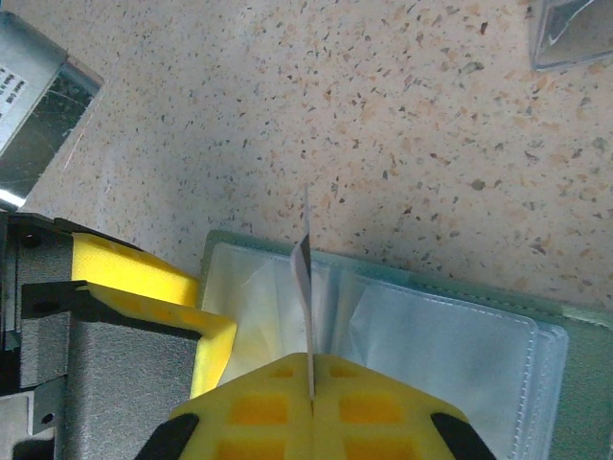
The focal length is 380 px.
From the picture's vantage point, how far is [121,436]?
110 millimetres

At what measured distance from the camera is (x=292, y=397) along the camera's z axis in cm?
6.9

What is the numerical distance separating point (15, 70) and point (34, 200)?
301 mm

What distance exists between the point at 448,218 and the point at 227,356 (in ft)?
0.32

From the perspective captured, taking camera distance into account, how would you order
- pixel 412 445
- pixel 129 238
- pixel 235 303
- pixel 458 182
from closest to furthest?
pixel 412 445, pixel 458 182, pixel 235 303, pixel 129 238

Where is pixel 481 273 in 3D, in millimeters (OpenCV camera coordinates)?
(51, 12, 111)

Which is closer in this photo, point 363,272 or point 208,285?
point 363,272

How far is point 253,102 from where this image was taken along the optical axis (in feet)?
0.56

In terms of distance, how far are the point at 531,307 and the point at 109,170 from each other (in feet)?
0.83

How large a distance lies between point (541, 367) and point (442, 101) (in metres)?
0.08

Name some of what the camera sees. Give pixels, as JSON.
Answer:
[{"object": "thin pale credit card", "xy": [307, 278]}]

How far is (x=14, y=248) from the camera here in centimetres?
13.5

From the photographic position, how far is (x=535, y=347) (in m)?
0.10

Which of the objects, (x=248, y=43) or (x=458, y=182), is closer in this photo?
(x=458, y=182)

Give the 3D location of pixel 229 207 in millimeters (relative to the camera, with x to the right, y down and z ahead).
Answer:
(-37, -12, 177)

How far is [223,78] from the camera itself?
18.6 centimetres

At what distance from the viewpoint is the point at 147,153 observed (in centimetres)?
22.3

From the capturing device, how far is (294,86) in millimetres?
158
